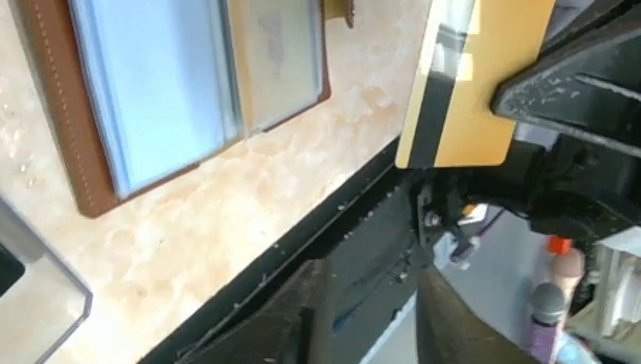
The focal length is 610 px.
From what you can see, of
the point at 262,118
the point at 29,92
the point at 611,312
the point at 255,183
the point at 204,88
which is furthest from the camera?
the point at 611,312

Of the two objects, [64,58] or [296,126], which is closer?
[64,58]

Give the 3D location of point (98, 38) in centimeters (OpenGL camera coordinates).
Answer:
(-7.9, 5.1, -22.6)

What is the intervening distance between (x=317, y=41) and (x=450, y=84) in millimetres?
109

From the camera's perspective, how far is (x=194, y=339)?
1.058 feet

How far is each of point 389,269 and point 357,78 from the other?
16.4 centimetres

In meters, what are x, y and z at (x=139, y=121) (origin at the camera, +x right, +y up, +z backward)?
(-0.071, 0.024, -0.250)

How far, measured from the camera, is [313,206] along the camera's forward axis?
379mm

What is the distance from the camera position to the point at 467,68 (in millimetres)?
235

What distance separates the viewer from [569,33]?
0.25 meters

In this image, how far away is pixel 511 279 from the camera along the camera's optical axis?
75.9cm

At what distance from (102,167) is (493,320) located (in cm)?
60.7

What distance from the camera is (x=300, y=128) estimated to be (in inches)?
13.71

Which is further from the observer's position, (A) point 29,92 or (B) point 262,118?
(B) point 262,118

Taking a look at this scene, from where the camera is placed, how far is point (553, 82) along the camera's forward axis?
244 millimetres

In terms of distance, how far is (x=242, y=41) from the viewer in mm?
281

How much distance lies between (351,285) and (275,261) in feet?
0.30

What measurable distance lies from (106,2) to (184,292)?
0.474 feet

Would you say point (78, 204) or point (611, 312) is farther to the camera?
point (611, 312)

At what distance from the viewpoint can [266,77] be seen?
0.30 m

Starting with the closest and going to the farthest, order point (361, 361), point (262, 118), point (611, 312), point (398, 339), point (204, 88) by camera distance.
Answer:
point (204, 88) < point (262, 118) < point (361, 361) < point (398, 339) < point (611, 312)

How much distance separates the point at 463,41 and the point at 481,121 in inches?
1.49

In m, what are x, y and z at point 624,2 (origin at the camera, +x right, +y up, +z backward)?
(0.128, 0.076, -0.249)
